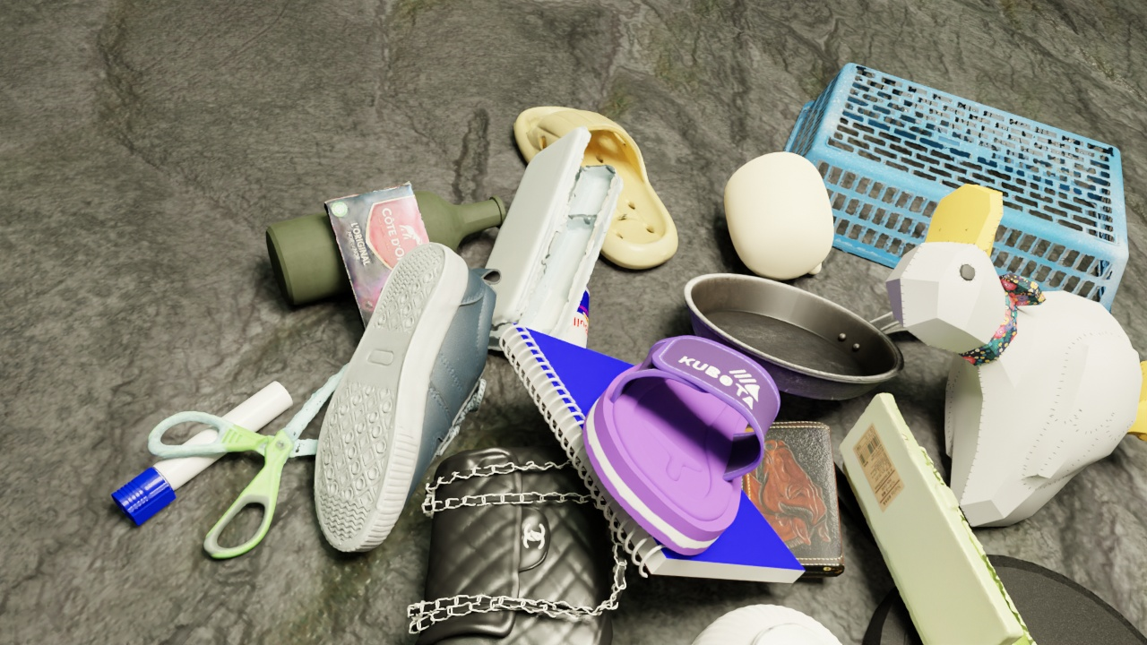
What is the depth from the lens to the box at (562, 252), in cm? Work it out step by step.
Edges: (576, 127), (531, 328)
Physical size across the view ≈ 18.3 cm
Size in the image = √((576 − 531)² + (328 − 127)²) = 206 px
Focal length ≈ 820 px
Distance = focal length × physical size / size in the image = 820 × 18.3 / 206 = 72.8 cm
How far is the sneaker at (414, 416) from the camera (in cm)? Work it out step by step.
Edges: (465, 262), (329, 543)
Physical size across the view ≈ 22.9 cm
Size in the image = √((465 − 329)² + (543 − 262)²) = 312 px
Distance = focal length × physical size / size in the image = 820 × 22.9 / 312 = 60.2 cm
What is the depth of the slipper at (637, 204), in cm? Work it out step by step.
Edges: (535, 106), (664, 263)
Physical size across the view ≈ 20.6 cm
Size in the image = √((664 − 535)² + (263 − 106)²) = 203 px
Distance = focal length × physical size / size in the image = 820 × 20.6 / 203 = 83.2 cm
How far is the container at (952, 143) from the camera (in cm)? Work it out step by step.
Edges: (789, 138), (1127, 246)
Physical size across the view ≈ 38.2 cm
Size in the image = √((1127 − 789)² + (246 − 138)²) = 355 px
Distance = focal length × physical size / size in the image = 820 × 38.2 / 355 = 88.2 cm
